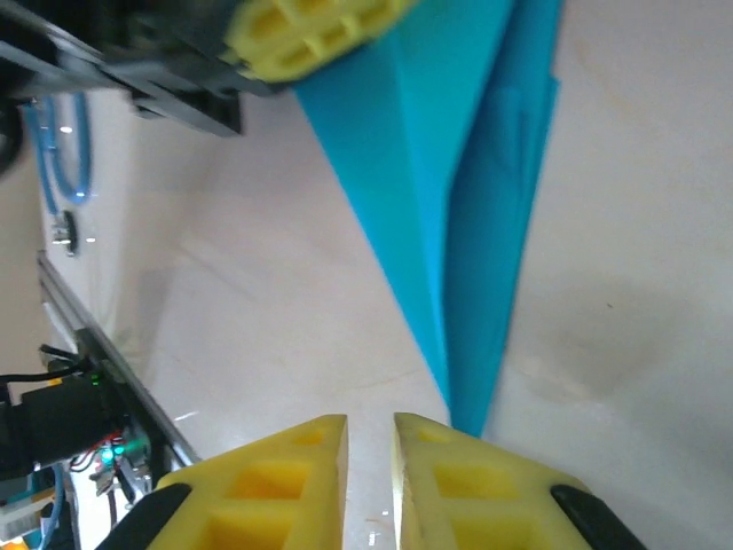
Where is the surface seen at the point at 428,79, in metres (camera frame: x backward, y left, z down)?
(-0.120, -0.017, -0.052)

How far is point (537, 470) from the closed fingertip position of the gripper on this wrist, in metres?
0.036

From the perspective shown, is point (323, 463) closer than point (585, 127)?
Yes

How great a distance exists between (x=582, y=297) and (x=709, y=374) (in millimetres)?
27

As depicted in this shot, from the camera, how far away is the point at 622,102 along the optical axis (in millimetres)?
90

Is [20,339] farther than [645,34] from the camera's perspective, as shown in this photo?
Yes

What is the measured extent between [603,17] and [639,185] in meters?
0.035

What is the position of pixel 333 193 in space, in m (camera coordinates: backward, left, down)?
(-0.157, 0.011, -0.029)

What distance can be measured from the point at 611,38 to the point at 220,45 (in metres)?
0.083

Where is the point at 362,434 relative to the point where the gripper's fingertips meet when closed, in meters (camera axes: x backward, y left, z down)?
(-0.070, 0.002, 0.025)

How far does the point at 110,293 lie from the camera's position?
0.380m

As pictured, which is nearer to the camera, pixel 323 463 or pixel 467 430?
pixel 323 463

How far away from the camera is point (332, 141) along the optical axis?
15.2 cm

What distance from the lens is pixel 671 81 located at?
0.276ft

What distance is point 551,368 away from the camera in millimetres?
109

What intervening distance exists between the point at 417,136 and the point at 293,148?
6.2cm

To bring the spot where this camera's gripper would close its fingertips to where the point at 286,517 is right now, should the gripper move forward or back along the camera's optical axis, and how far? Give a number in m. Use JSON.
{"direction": "back", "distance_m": 0.036}

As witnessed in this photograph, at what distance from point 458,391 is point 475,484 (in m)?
0.056

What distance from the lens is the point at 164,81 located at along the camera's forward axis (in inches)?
4.26

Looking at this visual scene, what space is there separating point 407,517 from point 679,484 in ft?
0.214

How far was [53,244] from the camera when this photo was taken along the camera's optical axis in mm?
524

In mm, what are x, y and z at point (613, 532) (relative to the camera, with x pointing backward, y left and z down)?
(-54, -30, 31)

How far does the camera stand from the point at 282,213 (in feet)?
0.596

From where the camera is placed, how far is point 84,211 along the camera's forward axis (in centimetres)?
40.3

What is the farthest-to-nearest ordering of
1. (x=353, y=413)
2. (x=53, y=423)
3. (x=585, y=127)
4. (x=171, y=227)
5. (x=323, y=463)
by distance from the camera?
(x=53, y=423), (x=171, y=227), (x=353, y=413), (x=585, y=127), (x=323, y=463)

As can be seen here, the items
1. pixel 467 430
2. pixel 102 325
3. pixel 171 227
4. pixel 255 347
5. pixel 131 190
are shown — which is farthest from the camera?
pixel 102 325

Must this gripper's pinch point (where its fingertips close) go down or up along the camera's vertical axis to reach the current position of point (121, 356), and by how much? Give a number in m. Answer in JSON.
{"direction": "down", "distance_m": 0.036}
